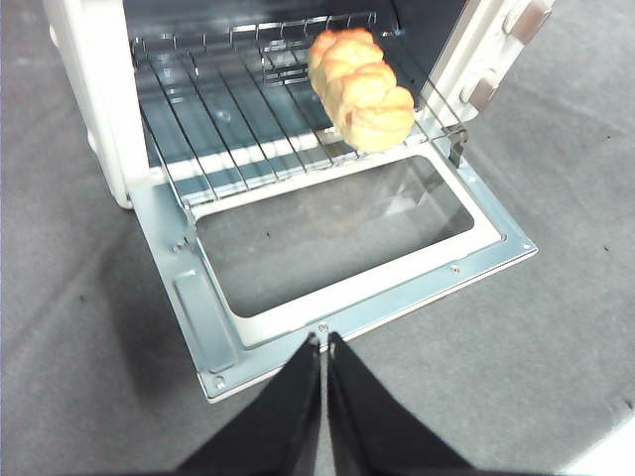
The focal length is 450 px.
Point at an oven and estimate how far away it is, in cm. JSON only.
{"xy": [285, 233], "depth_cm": 38.5}
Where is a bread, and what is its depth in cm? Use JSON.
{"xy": [367, 106], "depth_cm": 33.5}
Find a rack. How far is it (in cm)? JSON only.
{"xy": [223, 98], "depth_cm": 42.8}
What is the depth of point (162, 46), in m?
0.418
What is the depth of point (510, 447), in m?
0.332
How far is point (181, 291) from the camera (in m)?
0.295
